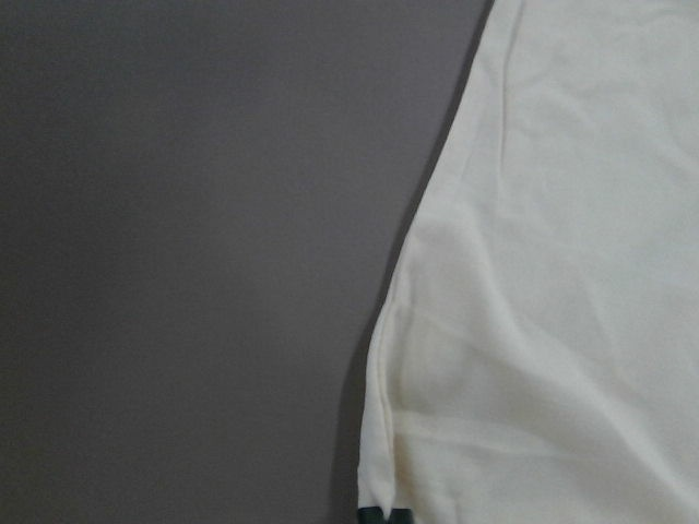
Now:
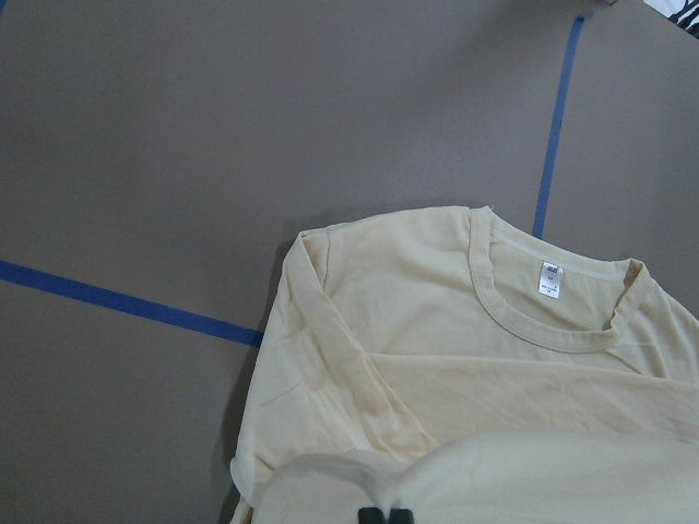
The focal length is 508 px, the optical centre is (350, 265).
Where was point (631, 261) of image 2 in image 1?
out of view
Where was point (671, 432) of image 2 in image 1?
out of view
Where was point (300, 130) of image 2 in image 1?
out of view
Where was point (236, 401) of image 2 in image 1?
out of view
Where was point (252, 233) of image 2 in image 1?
out of view
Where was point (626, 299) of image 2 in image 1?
out of view
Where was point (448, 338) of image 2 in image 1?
out of view
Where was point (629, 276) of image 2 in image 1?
out of view
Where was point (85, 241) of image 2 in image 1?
out of view
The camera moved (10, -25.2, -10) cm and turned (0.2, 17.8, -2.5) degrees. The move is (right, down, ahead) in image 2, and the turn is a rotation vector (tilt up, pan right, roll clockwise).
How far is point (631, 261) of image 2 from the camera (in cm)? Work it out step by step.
Match in image 1: out of view, so can't triangulate
Estimated depth ~ 44.2 cm
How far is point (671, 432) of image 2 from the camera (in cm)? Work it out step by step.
Match in image 1: out of view, so can't triangulate
Estimated depth ~ 42.6 cm
